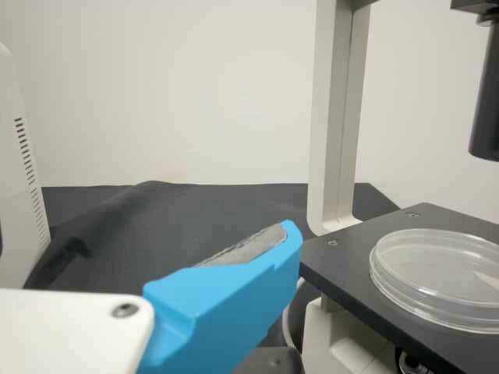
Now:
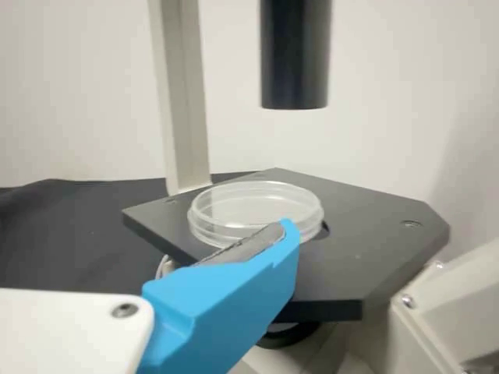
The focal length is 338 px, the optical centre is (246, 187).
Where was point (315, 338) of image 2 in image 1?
out of view
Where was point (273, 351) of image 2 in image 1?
out of view
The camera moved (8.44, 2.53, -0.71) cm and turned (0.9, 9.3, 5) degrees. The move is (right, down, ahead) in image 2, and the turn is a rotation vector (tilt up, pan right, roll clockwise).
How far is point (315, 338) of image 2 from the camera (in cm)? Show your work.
Same point in image 1: out of view, so can't triangulate
Depth ≈ 25.3 cm
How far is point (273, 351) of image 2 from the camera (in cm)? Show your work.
Same point in image 1: out of view, so can't triangulate
Depth ≈ 24.8 cm
